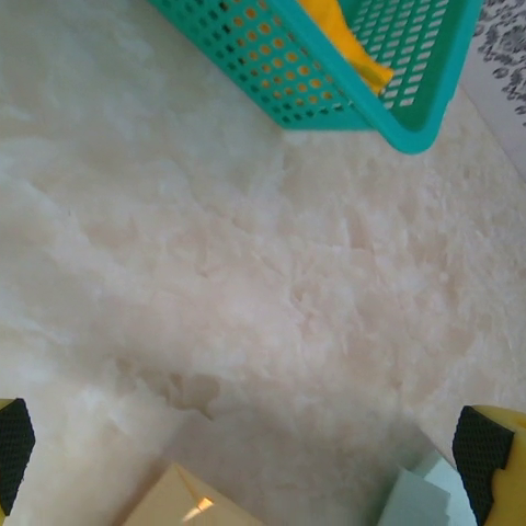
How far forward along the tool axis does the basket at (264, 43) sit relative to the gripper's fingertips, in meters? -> 0.198 meters
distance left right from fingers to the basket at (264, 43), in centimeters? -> right by 1.2 centimeters
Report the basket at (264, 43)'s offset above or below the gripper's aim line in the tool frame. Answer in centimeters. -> up by 7.9 centimeters
